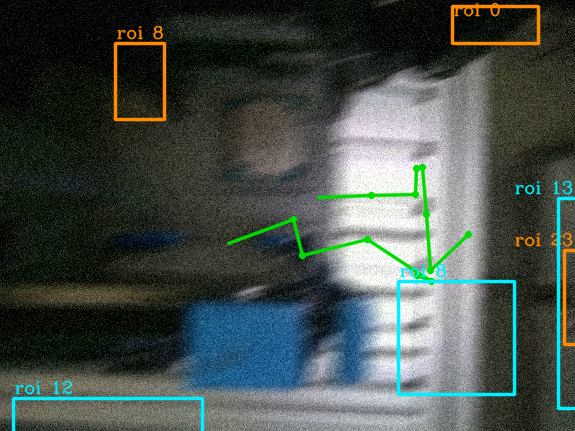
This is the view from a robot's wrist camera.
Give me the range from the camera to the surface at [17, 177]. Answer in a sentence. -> The surface at [17, 177] sits about 13.7 cm away.
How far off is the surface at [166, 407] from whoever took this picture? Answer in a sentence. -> The camera is 23.3 cm from the surface at [166, 407].
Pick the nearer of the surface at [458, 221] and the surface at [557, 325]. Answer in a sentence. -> The surface at [458, 221] is in front.
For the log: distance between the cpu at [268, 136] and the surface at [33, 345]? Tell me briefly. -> About 16.9 cm.
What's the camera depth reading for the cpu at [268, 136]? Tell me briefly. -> 22.3 cm.
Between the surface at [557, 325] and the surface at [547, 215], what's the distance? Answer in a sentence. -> They're about 30.0 cm apart.
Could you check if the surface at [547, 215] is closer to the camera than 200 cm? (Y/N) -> Y.
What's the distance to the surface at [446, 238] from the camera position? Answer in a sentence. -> I'd say 24.6 cm.
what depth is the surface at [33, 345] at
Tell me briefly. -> Somewhere near 8.2 cm.
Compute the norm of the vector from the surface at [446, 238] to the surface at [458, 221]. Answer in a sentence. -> I get 1.4 cm.
